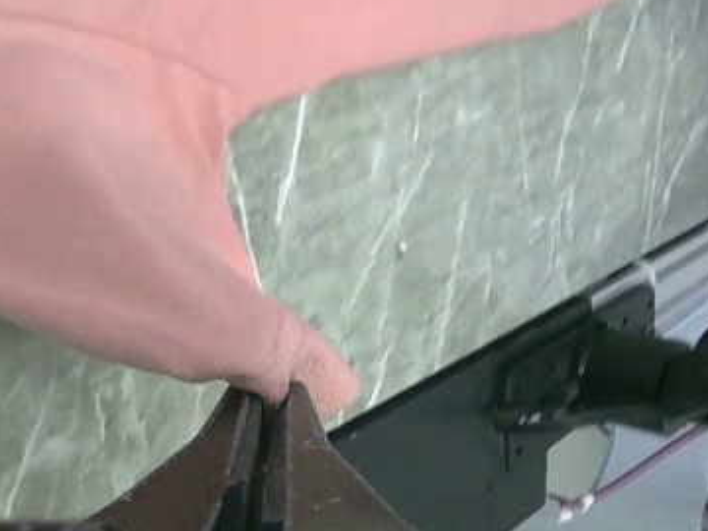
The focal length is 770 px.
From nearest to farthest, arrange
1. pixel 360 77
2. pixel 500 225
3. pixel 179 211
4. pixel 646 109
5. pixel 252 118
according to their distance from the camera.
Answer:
1. pixel 179 211
2. pixel 252 118
3. pixel 360 77
4. pixel 500 225
5. pixel 646 109

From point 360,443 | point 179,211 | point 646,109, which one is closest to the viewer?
point 179,211

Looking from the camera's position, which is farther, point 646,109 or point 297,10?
point 646,109

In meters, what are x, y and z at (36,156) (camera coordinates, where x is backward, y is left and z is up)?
(-0.238, 0.100, 0.034)

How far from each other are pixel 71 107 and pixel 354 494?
0.198 meters

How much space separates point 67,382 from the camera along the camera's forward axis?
0.856ft

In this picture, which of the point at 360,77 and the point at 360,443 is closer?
the point at 360,77

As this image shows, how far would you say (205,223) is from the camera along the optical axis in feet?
0.968

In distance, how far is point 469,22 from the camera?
15.77 inches

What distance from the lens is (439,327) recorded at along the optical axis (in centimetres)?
41.5

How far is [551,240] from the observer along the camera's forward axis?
1.606 feet

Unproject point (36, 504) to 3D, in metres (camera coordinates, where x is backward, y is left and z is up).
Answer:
(-0.257, 0.110, -0.083)

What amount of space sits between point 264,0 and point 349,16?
1.85 inches

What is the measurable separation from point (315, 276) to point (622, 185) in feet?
0.981

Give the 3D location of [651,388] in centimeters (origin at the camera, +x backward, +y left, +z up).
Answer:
(-46.9, -17.8, -7.4)

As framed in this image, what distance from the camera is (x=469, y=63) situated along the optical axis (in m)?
0.407

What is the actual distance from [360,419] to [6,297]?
0.189 metres

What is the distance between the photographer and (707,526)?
30.37 inches

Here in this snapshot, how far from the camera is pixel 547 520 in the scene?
1.725 ft

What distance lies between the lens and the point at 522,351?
47.3 centimetres

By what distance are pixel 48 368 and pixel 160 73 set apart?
111 millimetres

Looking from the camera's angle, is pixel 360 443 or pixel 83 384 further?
pixel 360 443

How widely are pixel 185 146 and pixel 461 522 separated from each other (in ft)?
0.927
